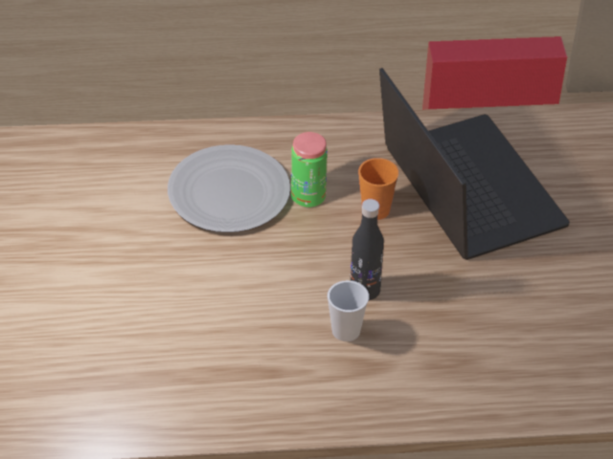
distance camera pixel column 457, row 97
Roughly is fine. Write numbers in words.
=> four hundred forty-one centimetres
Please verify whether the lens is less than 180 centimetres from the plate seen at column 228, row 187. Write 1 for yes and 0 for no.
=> 0
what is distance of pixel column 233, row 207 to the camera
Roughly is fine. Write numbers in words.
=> three hundred seventeen centimetres
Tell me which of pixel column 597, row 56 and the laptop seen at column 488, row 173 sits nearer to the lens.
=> the laptop seen at column 488, row 173
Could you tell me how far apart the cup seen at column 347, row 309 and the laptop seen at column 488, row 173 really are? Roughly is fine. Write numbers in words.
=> forty-nine centimetres
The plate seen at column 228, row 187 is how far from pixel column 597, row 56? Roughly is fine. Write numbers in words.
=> one hundred eighty-nine centimetres
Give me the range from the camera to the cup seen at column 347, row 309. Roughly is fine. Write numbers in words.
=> two hundred ninety-five centimetres
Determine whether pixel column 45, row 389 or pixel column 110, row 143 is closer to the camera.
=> pixel column 45, row 389
